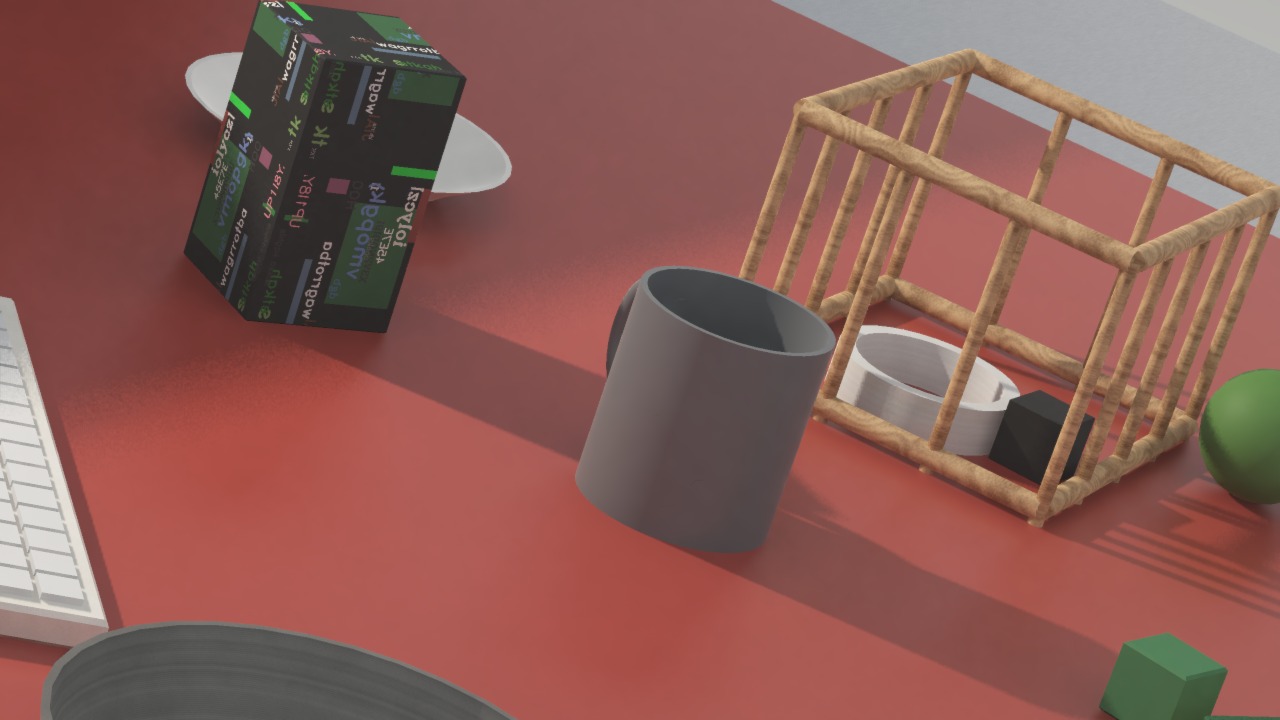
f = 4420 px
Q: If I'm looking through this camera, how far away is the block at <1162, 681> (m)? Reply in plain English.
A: Its depth is about 1.85 meters.
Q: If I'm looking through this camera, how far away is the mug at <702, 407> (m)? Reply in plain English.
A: Its depth is about 1.87 meters.
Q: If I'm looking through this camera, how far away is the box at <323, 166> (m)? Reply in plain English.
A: Its depth is about 1.96 meters.
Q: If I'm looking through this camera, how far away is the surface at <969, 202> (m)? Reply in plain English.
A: Its depth is about 2.51 meters.
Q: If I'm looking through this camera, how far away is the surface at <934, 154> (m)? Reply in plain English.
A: Its depth is about 2.27 meters.
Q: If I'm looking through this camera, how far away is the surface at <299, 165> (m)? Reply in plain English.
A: Its depth is about 1.96 meters.
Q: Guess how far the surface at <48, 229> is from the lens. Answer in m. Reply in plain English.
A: The camera is 2.01 meters from the surface at <48, 229>.
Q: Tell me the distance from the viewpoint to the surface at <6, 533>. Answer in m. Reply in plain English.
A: Looks like 1.65 meters.
